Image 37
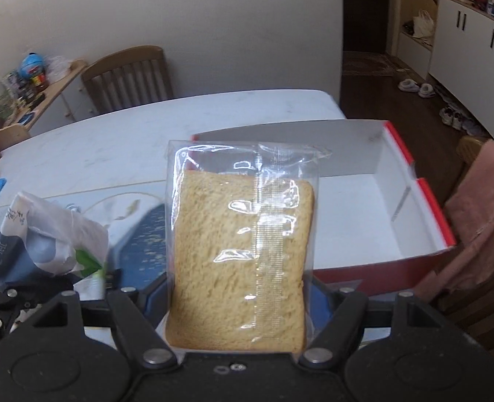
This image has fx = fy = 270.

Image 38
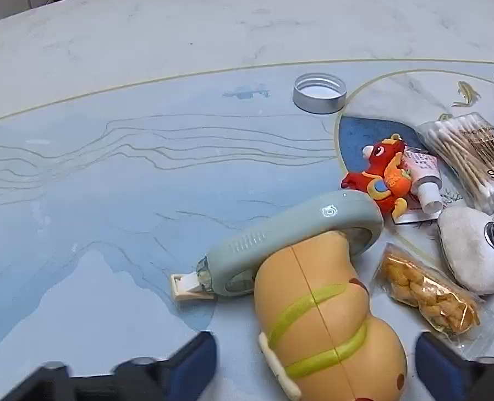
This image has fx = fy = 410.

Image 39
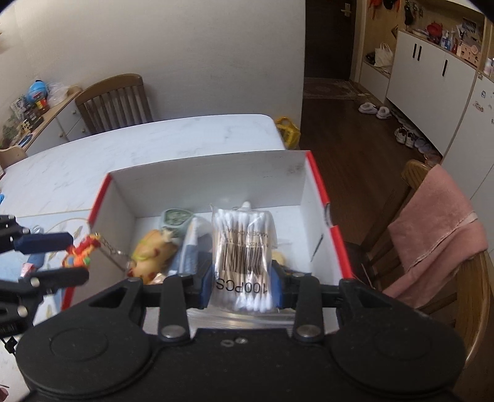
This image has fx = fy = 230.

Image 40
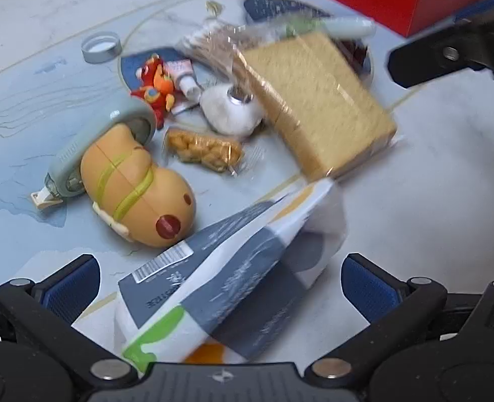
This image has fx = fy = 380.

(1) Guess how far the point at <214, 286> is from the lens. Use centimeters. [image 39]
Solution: 13.4 cm
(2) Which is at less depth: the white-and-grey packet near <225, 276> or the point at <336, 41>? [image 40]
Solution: the white-and-grey packet near <225, 276>
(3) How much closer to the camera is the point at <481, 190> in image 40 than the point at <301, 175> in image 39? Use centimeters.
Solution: 5.4 cm
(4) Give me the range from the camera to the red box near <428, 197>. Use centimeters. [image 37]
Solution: 25.9 cm
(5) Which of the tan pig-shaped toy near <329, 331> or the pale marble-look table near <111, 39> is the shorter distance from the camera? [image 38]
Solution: the tan pig-shaped toy
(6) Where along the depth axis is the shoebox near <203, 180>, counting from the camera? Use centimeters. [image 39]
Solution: 31.2 cm
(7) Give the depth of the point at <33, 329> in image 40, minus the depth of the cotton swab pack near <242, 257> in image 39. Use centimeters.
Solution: -7.1 cm
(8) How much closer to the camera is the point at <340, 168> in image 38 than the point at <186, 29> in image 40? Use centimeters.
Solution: 10.9 cm
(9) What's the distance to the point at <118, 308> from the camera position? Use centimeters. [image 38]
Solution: 19.5 cm
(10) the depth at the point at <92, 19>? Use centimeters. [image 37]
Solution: 94.4 cm
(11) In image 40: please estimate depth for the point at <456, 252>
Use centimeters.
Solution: 22.5 cm
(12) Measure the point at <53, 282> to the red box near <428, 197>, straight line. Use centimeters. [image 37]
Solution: 35.4 cm
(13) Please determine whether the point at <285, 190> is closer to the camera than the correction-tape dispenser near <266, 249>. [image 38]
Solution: no
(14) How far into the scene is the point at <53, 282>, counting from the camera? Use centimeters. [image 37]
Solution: 13.4 cm
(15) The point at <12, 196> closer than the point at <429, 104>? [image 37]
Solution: yes
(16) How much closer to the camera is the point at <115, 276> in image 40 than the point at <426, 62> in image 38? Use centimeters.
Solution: 15.3 cm
